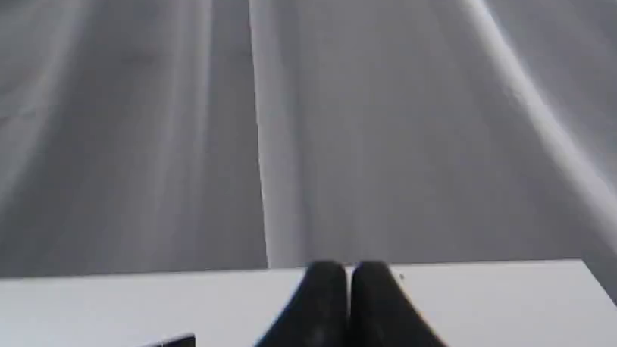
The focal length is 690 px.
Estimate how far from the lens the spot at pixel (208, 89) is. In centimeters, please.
148.5

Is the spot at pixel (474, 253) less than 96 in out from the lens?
yes

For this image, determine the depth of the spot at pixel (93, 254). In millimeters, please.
1616

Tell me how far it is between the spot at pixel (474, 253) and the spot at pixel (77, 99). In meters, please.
0.927

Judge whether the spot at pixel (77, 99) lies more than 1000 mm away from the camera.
yes

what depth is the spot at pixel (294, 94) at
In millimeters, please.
1423

